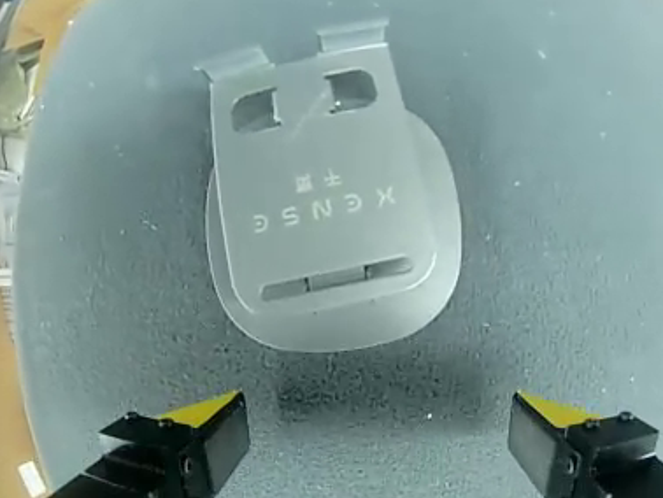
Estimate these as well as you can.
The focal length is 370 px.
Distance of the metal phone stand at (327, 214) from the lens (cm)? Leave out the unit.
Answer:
10.2
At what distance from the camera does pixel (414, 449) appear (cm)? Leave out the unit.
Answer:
11.4
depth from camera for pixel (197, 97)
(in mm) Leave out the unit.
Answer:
132
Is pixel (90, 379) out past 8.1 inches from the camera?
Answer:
no
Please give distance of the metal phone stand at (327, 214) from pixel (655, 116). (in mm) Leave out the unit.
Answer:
158
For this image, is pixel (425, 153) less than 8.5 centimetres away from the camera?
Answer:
no
